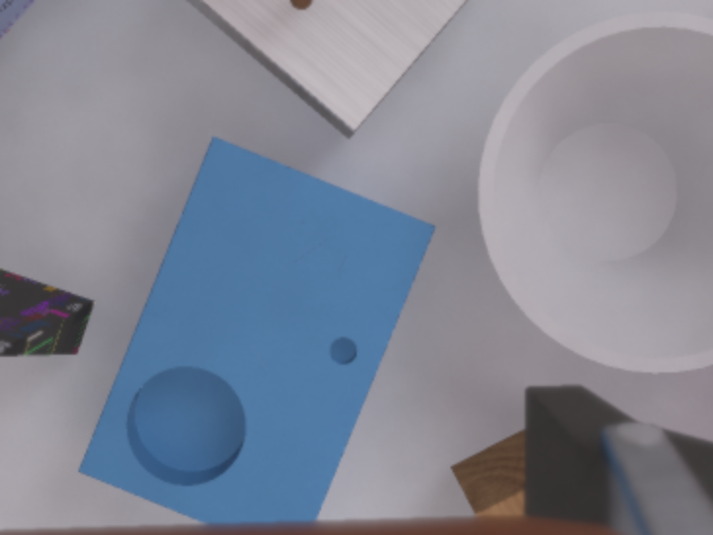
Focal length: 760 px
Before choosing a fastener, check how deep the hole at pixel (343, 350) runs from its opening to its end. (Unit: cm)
0.4 cm

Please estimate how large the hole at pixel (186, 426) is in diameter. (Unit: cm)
3.2 cm

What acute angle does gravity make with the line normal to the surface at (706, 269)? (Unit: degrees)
56 deg

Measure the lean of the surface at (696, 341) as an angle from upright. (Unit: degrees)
34 deg

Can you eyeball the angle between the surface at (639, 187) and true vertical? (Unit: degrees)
90 deg

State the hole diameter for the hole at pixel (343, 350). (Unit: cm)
0.7 cm

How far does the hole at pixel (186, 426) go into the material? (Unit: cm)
1.0 cm

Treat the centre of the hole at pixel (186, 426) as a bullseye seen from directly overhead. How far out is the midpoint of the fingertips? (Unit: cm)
3.1 cm

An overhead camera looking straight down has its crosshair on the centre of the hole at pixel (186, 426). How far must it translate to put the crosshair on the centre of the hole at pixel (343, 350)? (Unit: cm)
4.6 cm

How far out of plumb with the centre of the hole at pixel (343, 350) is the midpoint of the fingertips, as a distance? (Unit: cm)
2.2 cm

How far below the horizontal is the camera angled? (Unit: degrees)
83 deg

